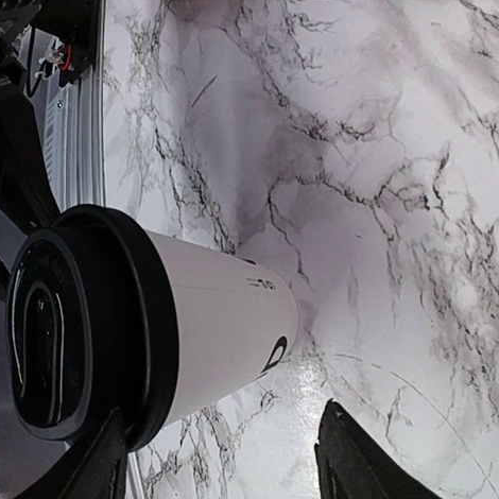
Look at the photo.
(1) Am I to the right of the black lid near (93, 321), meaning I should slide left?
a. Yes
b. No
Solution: a
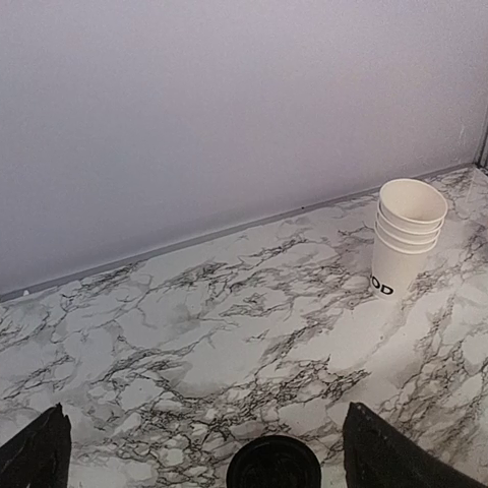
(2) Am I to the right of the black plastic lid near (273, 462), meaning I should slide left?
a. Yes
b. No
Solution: b
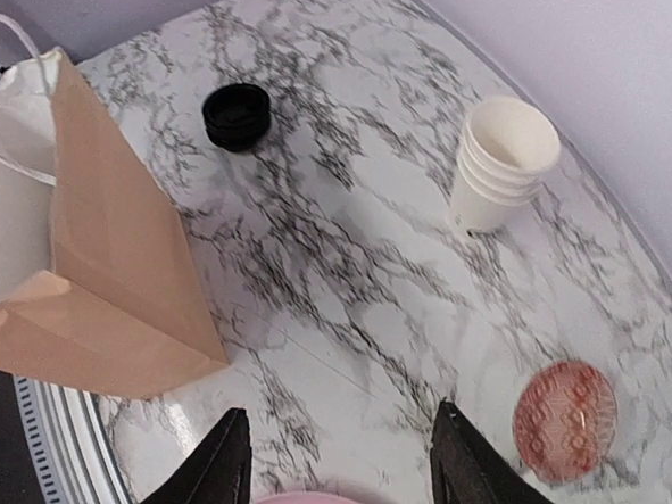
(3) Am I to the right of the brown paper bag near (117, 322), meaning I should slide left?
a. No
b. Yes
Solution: b
